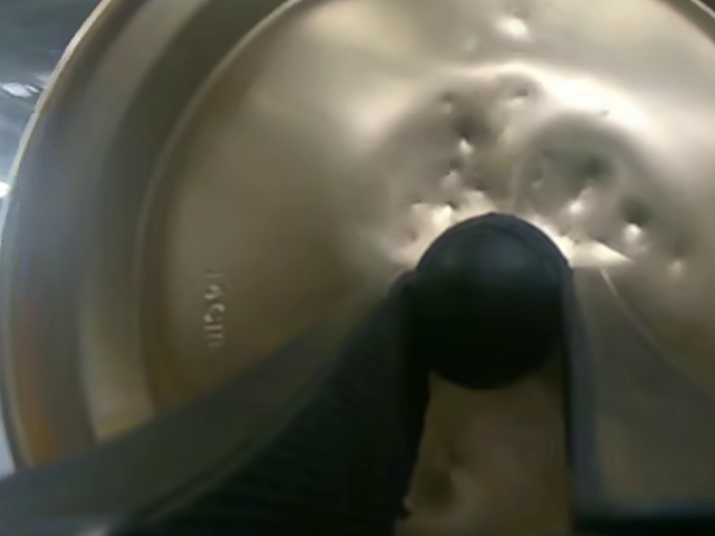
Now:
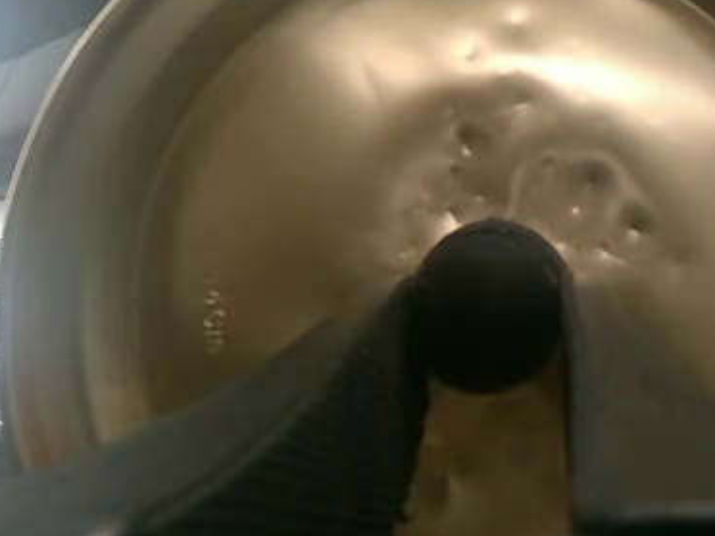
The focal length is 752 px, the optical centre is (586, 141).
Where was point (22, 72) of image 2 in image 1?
out of view
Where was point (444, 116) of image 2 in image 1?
moved
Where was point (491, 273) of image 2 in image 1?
moved
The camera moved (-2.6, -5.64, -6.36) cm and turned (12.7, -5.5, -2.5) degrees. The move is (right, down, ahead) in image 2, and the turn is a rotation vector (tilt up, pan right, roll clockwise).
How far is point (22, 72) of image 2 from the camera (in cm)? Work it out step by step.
Match in image 1: out of view, so can't triangulate
Estimated depth ≈ 221.2 cm
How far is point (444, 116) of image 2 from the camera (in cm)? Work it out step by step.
Match in image 1: it moved, so can't triangulate
Estimated depth ≈ 14.3 cm
